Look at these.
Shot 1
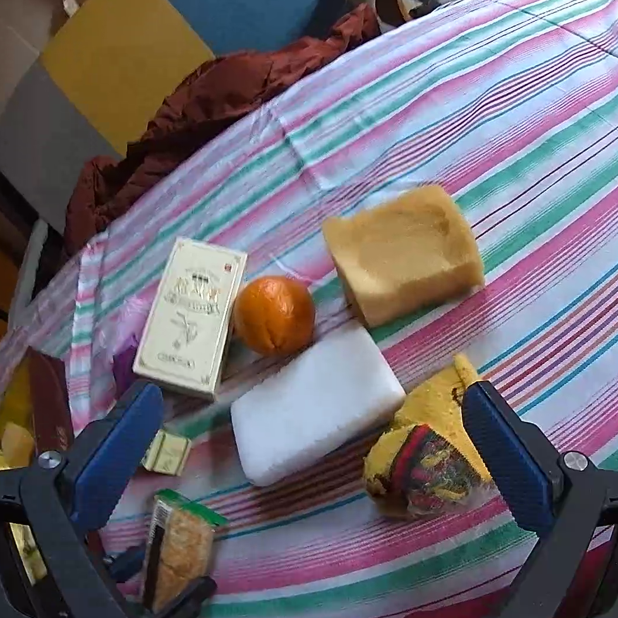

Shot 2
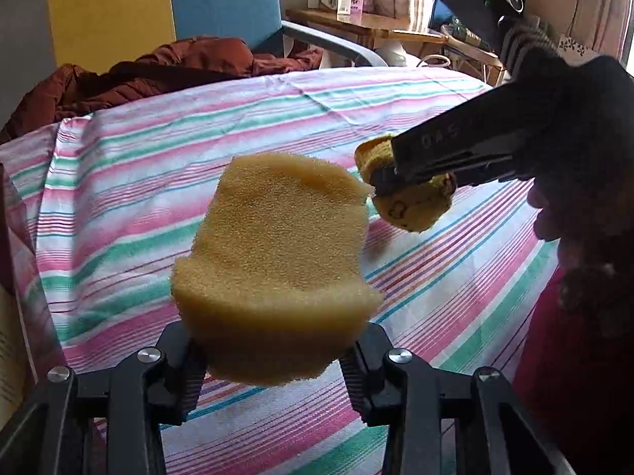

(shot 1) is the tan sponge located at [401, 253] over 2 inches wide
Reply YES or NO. YES
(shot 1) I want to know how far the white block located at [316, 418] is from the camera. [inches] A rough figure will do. 7 inches, roughly.
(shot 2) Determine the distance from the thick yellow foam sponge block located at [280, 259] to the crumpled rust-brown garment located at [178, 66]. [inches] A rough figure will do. 21 inches
